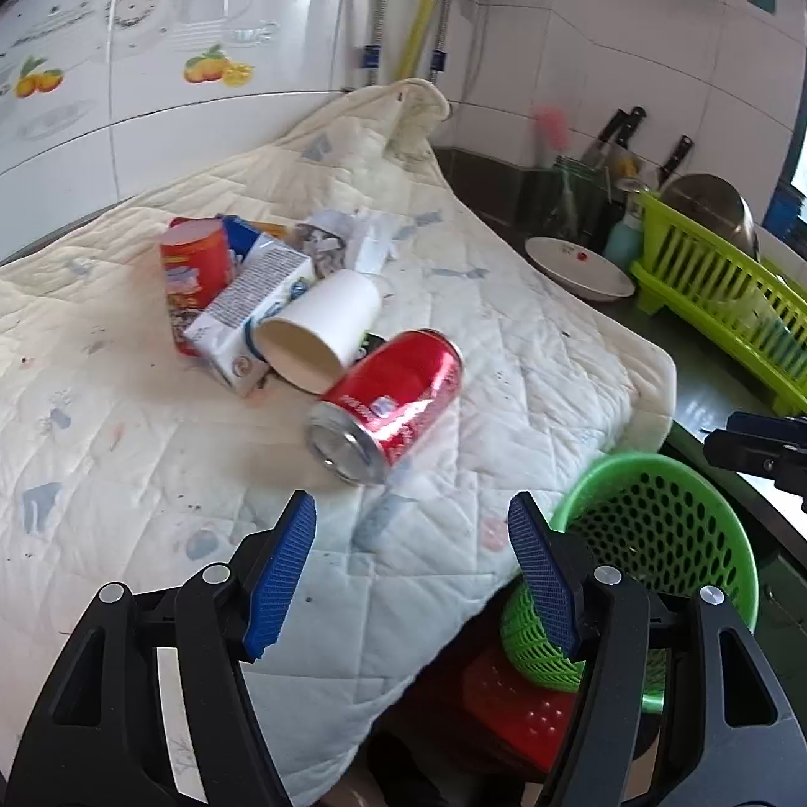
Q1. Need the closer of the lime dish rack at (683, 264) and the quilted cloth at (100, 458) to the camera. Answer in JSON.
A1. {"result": "quilted cloth"}

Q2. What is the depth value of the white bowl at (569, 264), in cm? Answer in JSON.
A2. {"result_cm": 56.9}

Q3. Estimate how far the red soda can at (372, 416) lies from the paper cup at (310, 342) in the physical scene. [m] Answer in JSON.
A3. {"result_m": 0.078}

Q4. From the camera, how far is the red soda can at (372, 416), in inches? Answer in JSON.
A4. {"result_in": 8.4}

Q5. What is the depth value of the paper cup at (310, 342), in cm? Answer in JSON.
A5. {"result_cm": 25.3}

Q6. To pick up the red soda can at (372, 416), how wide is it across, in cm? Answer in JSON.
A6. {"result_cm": 6.0}

